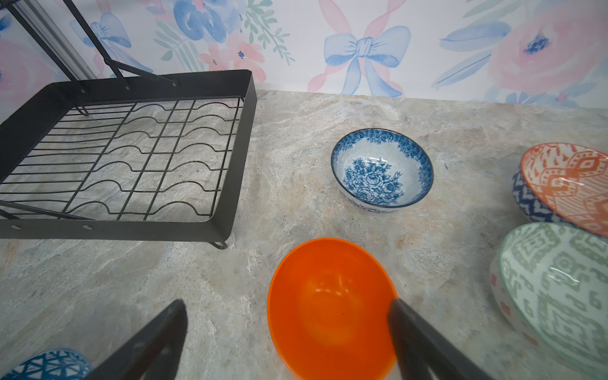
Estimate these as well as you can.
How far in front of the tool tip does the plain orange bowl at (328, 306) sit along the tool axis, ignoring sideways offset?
Around 8.5cm
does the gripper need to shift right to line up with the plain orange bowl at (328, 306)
Yes
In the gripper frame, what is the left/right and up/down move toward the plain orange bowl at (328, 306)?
Right 4.5cm / down 11.3cm
